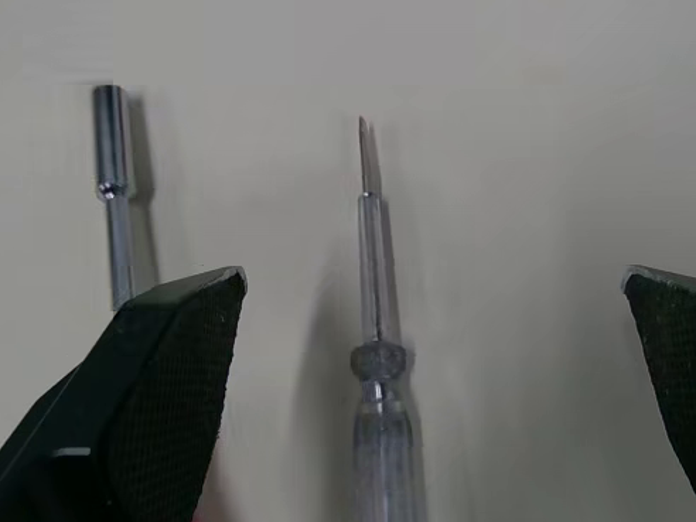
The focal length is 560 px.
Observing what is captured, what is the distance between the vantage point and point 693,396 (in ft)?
0.25

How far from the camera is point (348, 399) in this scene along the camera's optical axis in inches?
5.06

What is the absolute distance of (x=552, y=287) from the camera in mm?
134

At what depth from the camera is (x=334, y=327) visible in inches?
5.29

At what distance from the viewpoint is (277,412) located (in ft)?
0.42

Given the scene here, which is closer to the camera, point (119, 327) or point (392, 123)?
point (119, 327)

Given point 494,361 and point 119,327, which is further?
point 494,361

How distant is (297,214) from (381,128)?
0.03 metres

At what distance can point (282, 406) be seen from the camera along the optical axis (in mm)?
129

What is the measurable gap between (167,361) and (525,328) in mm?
90

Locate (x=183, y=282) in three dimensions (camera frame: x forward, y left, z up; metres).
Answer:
(0.091, 0.026, -0.003)

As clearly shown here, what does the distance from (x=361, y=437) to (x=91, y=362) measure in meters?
0.07

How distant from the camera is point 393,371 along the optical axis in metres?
0.13

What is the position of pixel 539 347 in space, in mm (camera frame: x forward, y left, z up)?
(130, -46, -20)

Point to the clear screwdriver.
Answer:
(382, 372)

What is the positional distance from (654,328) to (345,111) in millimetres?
97

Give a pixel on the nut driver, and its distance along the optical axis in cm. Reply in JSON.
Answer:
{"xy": [113, 195], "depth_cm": 14.2}

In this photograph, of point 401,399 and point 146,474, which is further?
point 401,399

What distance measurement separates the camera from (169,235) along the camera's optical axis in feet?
0.47
